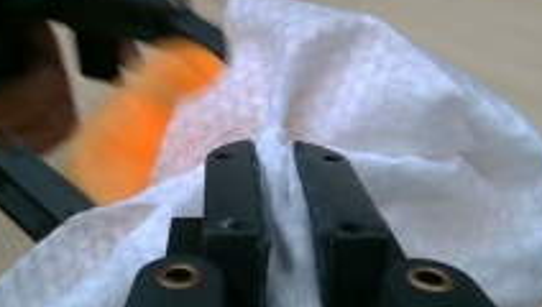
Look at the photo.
The point at [157, 106] vs the point at [448, 280], which is nearer the lens? Answer: the point at [448, 280]
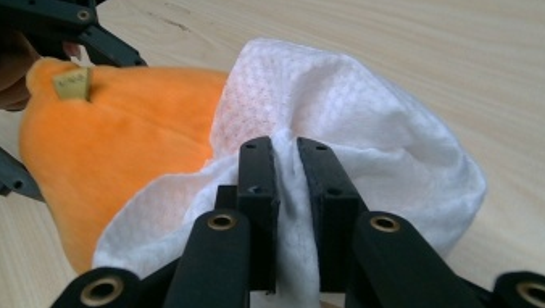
The point at [463, 262] vs the wipe at [342, 133], which is nearer the lens? Answer: the wipe at [342, 133]
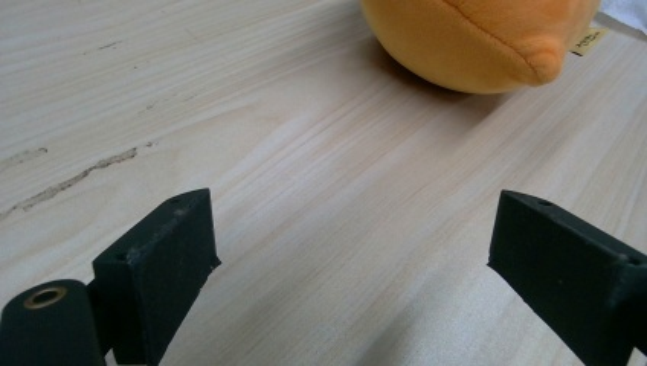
The point at [498, 328] vs the plush toy at [472, 41], which is nearer the lens? Answer: the point at [498, 328]
